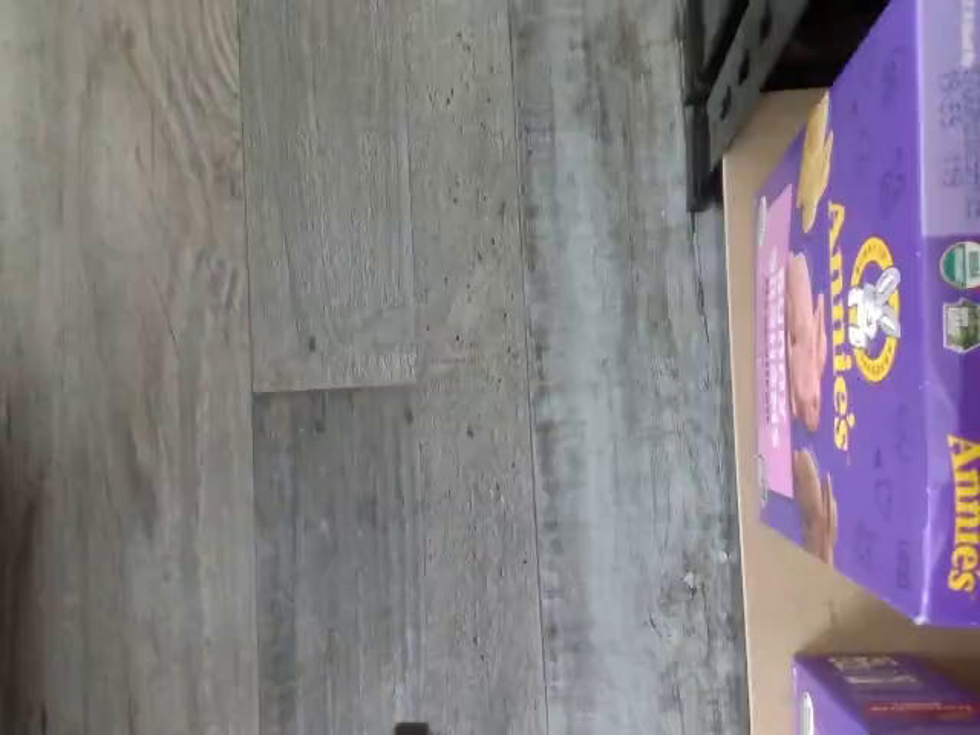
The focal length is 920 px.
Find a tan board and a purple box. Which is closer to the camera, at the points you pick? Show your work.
Tan board: at (801, 605), depth ≈ 38.2 cm
Purple box: at (868, 205), depth ≈ 22.1 cm
Compare the depths: 22.1 < 38.2
Closer: purple box
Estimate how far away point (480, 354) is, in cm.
46.7
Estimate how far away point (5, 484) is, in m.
0.475
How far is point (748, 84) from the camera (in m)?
0.336
